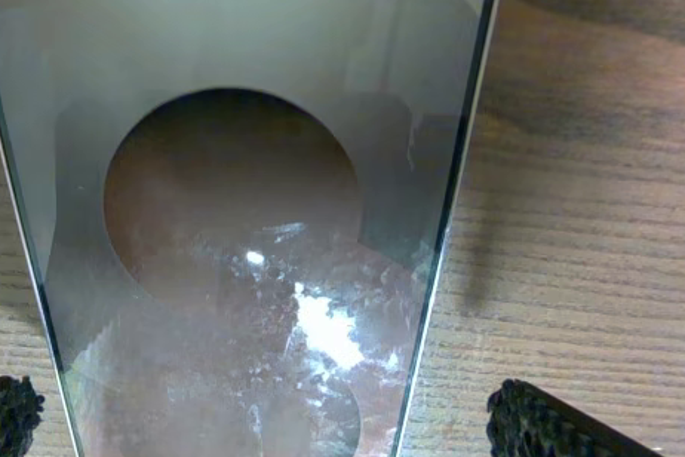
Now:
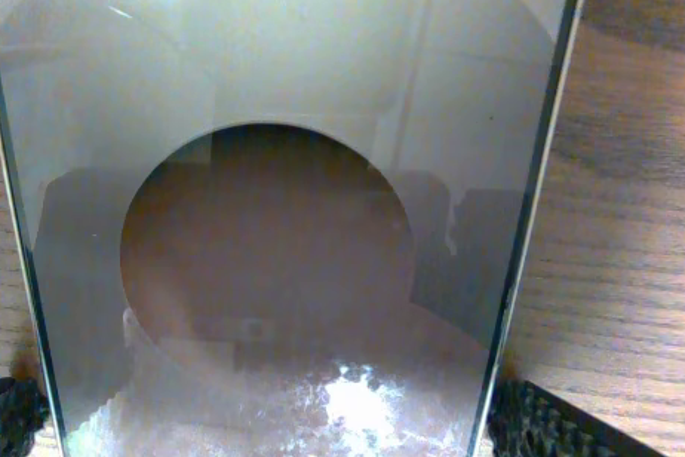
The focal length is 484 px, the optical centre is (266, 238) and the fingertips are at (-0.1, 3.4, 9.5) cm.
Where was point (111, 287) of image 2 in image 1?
[97, 234]
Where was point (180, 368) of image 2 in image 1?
[160, 304]
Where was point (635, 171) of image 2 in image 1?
[557, 128]
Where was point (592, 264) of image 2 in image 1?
[520, 211]
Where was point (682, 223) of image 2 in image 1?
[596, 174]
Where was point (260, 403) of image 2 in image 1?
[230, 332]
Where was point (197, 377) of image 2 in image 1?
[176, 311]
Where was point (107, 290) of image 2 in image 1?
[94, 236]
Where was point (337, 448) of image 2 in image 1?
[298, 370]
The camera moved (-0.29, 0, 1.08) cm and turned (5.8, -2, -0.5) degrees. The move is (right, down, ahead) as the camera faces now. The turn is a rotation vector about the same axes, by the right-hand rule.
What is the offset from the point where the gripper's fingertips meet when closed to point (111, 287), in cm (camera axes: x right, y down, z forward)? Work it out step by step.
Same point in image 1: (97, 234)
Lens distortion: small
Corrected for the turn = (97, 234) rotated by (-5.8, 2, 0.5) degrees = (115, 281)
Disparity in y = 281 − 287 = -6 px, too small to triangulate
Depth ≈ 7.6 cm
Right of the camera = (x − centre x) × depth / focal length = (111 − 266) × 7.6 / 484 = -2.4 cm
Down from the camera = (y − centre y) × depth / focal length = (287 − 238) × 7.6 / 484 = 0.8 cm
From the fingertips = (right, down, depth) − fingertips = (-2.4, 0.8, 7.6) − (-0.1, 3.4, 9.5) = (-2.3, -2.6, -1.9) cm
If I closed now, would that point be between the fingertips? no
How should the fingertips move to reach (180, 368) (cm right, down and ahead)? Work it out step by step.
Same point in image 1: (160, 304)
Lens distortion: small
Corrected for the turn = (160, 304) rotated by (-5.8, 2, 0.5) degrees = (175, 353)
Disparity in y = 353 − 368 = -15 px
Pixels from centre = 353 − 238 = 115 px
Depth = (focal length × move down − pixels from centre × move ahead) / disparity = (484 × 0 − 115 × 1.08) / (-15) = (0 − 124.2) / (-15) = -124.2 / (-15) = 8.3 cm
Right of the camera = (x − centre x) × depth / focal length = (180 − 266) × 8.3 / 484 = -1.5 cm
Down from the camera = (y − centre y) × depth / focal length = (368 − 238) × 8.3 / 484 = 2.2 cm
From the fingertips = (right, down, depth) − fingertips = (-1.5, 2.2, 8.3) − (-0.1, 3.4, 9.5) = (-1.4, -1.2, -1.2) cm
If I closed now, would that point be between the fingertips? maybe
